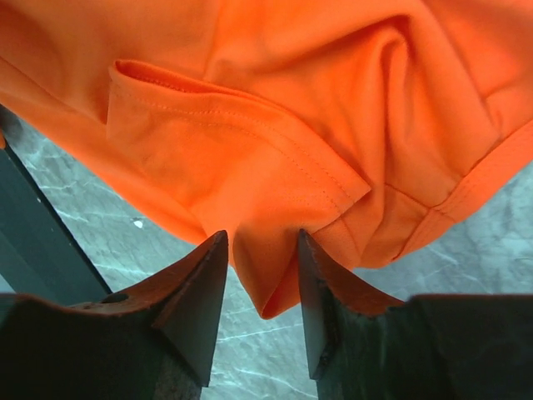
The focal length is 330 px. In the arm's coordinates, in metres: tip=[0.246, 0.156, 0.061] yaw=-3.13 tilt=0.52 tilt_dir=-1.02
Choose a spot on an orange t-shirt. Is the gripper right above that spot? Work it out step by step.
Orange t-shirt: at (361, 124)
Going straight down, the gripper lands at: (269, 225)
Error right in the image ≈ 0.038 m
Error up in the image ≈ 0.048 m
Image right, in the arm's axes = (cos(yaw), sin(yaw)) = (cos(-3.13), sin(-3.13)) = (-1.000, -0.012)
Image up, in the arm's axes = (-sin(yaw), cos(yaw)) = (0.012, -1.000)
Move = error right × image right + error up × image up = 0.038 × (-1.000, -0.012) + 0.048 × (0.012, -1.000) = (-0.037, -0.048) m
Goal = tip + move = (0.246, 0.156) + (-0.037, -0.048) = (0.209, 0.108) m
Distance to move = √((-0.037)² + (-0.048)²) = 0.061 m
Lined up (within 0.02 m)? 0.061 ≥ 0.02, so no
